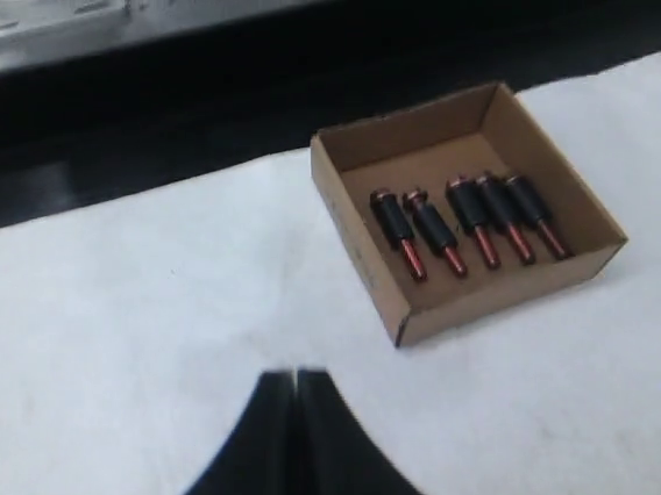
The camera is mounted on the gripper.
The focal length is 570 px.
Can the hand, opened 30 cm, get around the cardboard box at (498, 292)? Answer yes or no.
Yes.
